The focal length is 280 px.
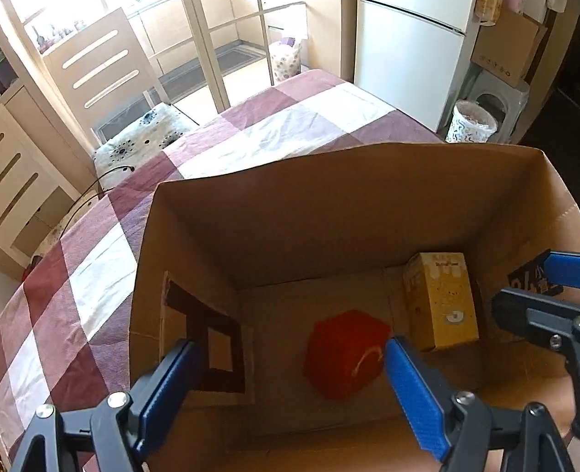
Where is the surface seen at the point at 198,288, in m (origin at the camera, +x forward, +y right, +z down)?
(0.155, -0.053, 0.029)

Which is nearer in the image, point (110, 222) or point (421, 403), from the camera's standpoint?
point (421, 403)

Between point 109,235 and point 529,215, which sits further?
point 109,235

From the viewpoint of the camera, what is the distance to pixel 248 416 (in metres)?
0.20

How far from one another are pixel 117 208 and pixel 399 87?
1.44 m

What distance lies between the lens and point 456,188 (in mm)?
148

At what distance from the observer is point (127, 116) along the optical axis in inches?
42.70

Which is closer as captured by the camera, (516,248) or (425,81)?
(516,248)

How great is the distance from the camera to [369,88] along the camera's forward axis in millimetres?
1435

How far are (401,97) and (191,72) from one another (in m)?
1.41

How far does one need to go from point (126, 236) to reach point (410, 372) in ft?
1.11

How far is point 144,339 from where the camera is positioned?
9.6 centimetres

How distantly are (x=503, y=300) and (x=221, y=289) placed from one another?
0.577 ft

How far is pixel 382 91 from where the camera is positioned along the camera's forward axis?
4.503ft

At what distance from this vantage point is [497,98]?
40.40 inches

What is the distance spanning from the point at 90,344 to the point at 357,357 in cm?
28.8

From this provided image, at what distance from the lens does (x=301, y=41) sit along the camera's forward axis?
1.48 metres

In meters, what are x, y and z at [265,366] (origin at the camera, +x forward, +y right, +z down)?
(0.226, -0.022, 0.113)

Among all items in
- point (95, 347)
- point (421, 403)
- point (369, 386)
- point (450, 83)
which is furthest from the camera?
point (450, 83)

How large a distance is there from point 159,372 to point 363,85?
67.70 inches

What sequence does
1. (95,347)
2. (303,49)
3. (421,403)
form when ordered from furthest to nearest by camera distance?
(303,49)
(95,347)
(421,403)

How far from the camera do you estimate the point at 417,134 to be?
1.164ft

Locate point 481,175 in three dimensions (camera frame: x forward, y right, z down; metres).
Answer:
(0.139, 0.114, -0.039)
